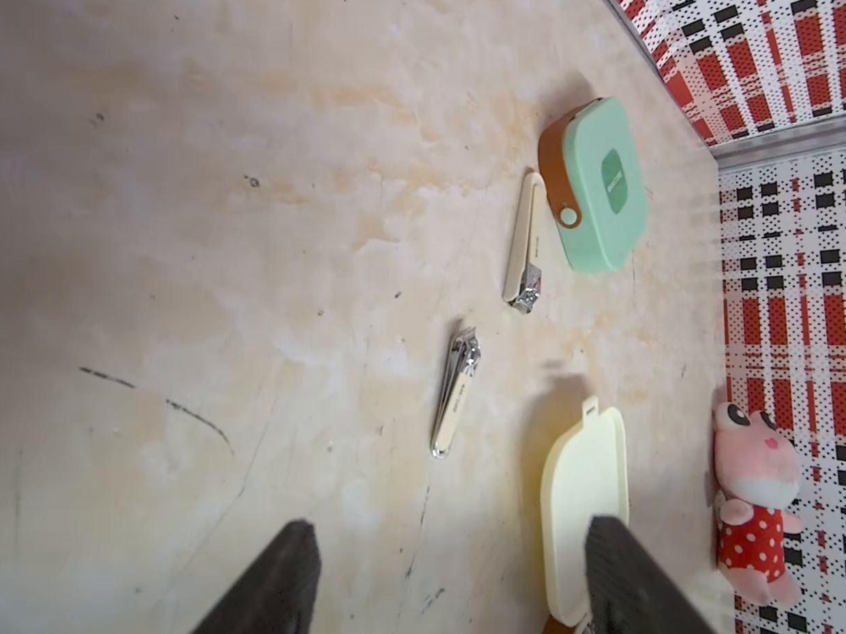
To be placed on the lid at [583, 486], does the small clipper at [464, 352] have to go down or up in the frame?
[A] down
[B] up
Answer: [A] down
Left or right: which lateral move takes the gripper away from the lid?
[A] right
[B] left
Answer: [B] left
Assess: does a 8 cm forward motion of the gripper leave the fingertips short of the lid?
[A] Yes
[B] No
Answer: [A] Yes
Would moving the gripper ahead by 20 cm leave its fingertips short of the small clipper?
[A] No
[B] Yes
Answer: [A] No
